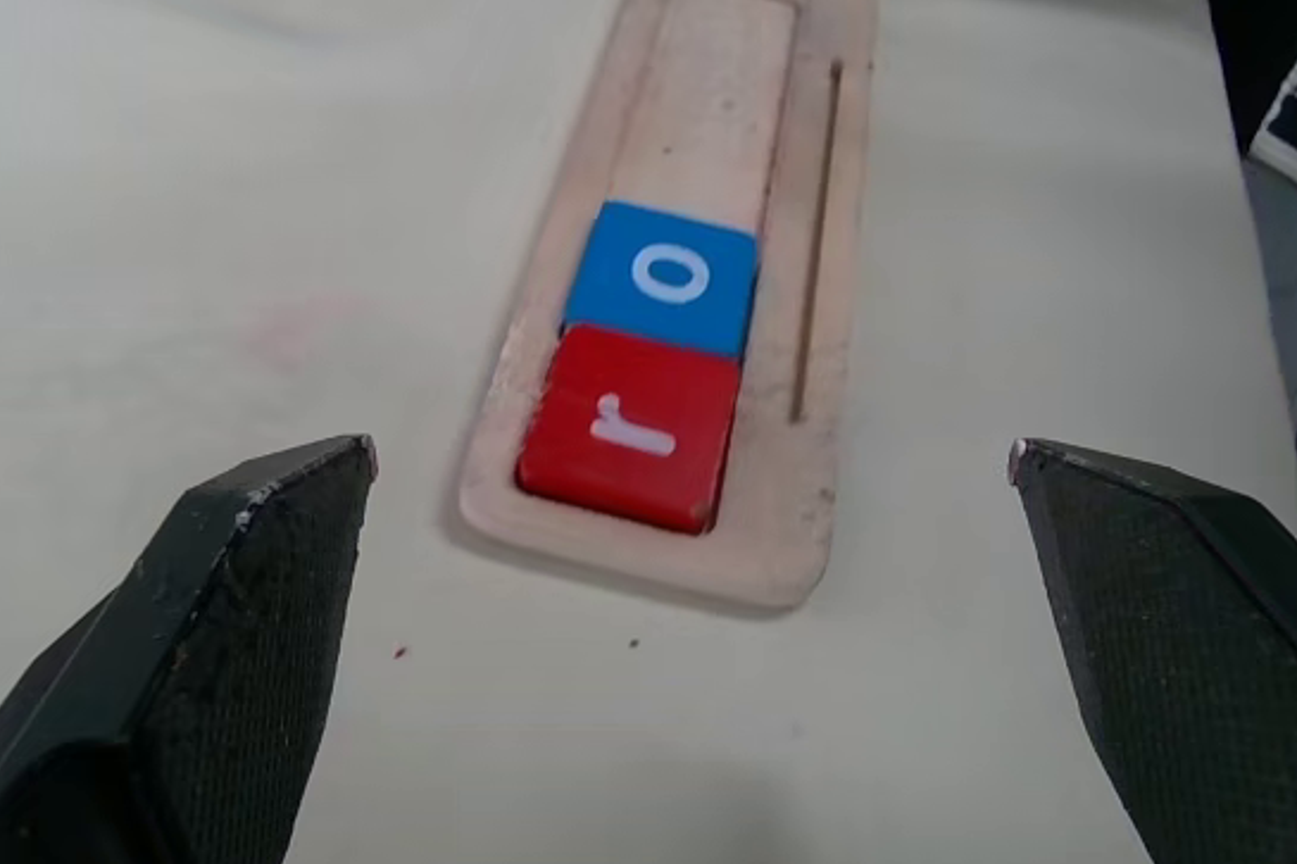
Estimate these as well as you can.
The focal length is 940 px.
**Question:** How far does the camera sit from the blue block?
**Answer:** 17.2 cm.

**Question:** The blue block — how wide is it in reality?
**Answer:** 3.1 cm.

